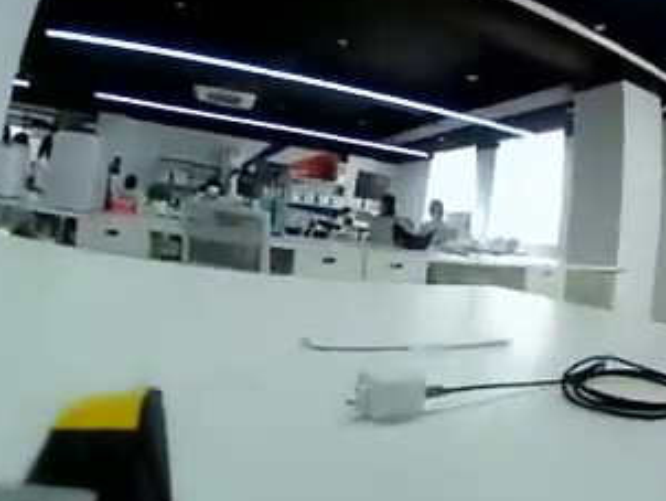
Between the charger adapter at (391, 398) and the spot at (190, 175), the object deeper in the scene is the spot at (190, 175).
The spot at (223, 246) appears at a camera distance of 2.21 meters.
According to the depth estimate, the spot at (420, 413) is 0.37 meters from the camera.
